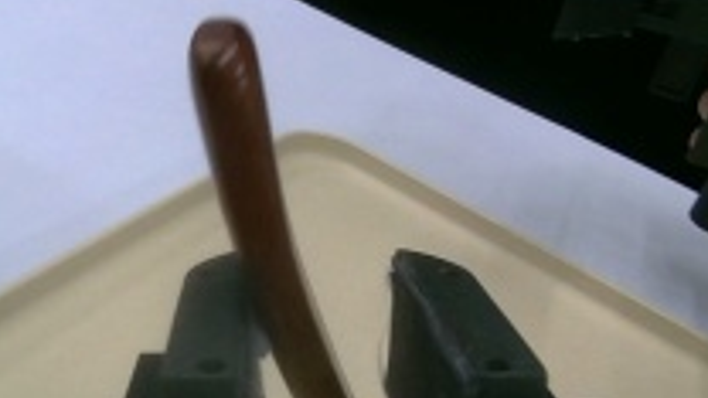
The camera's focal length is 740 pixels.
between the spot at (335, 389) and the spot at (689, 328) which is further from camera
The spot at (689, 328)
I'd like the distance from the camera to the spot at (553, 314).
About 348 millimetres
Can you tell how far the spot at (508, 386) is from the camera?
About 75 millimetres
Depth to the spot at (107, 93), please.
About 371 millimetres
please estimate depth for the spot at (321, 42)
About 545 millimetres
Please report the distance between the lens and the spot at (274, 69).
About 476 millimetres
